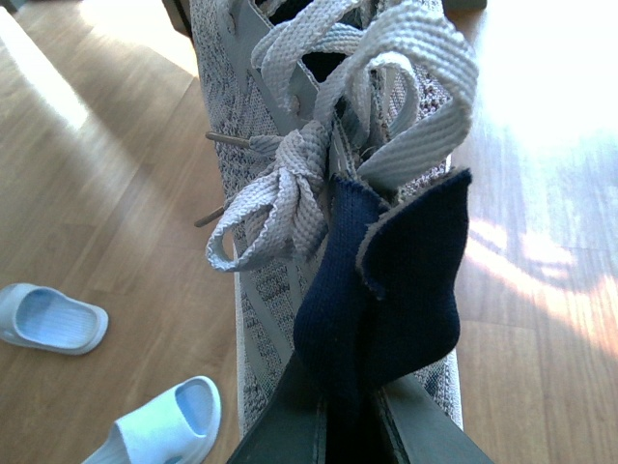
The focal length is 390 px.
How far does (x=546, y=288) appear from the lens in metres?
0.552

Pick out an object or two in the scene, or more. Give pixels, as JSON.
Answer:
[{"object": "grey knit lace-up sneaker", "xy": [254, 192]}]

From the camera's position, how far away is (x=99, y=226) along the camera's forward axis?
0.768m

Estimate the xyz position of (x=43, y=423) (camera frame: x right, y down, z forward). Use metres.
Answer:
(-0.398, 0.280, 0.571)

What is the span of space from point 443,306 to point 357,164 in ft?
0.102

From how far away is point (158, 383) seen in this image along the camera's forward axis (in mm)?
570

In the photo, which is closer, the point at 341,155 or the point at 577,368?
the point at 341,155

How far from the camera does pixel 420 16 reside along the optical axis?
0.066 meters

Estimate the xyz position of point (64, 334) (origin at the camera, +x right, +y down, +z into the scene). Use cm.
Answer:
(-40.1, 16.1, 62.3)

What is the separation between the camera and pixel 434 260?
0.201 feet

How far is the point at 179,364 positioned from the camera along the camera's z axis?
0.580 m

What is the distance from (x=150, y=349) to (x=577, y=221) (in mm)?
702

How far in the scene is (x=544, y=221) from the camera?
23.96 inches

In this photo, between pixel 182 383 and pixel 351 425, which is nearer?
pixel 351 425

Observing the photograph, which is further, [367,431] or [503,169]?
[503,169]

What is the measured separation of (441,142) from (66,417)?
2.288 ft

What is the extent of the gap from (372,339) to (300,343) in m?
0.013

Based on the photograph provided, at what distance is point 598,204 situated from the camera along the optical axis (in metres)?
0.610
